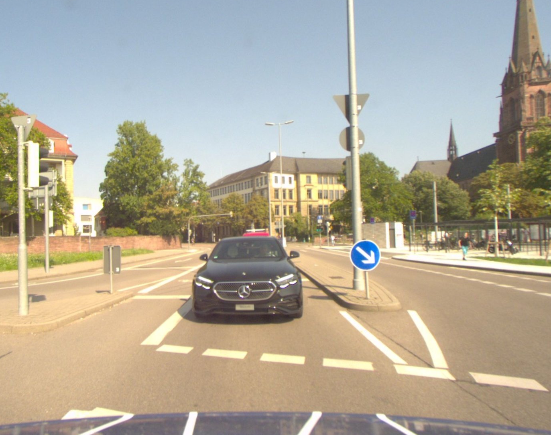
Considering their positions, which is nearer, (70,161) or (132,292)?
(132,292)

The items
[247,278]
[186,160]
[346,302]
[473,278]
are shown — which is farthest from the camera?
[186,160]

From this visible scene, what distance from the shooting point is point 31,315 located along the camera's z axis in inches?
252

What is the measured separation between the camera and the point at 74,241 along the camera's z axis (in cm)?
4176

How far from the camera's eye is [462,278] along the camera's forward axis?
45.6ft

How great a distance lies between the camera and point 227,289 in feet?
20.1

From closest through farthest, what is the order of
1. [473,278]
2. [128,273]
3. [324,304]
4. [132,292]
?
[324,304]
[132,292]
[473,278]
[128,273]

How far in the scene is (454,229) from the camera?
272 ft

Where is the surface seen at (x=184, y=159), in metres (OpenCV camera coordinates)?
(-16.10, -9.99, 61.14)

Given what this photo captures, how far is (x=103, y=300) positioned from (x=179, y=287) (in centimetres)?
328

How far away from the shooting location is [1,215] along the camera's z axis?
44.3 m

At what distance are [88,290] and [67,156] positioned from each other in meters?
50.8

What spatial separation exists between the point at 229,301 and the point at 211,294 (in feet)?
1.53

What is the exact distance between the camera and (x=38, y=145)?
37.0m

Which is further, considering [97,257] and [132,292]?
[97,257]

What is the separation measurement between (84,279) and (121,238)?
113ft

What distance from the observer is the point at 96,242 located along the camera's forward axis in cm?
4389

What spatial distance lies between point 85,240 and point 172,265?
27.0 metres

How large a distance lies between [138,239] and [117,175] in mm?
19122

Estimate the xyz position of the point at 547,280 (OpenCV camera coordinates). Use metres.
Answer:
(8.39, 2.07, 14.10)

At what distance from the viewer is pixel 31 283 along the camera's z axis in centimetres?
1327

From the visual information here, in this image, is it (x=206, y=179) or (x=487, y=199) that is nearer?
(x=487, y=199)

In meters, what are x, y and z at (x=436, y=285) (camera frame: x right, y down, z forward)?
(4.44, 1.99, 11.96)
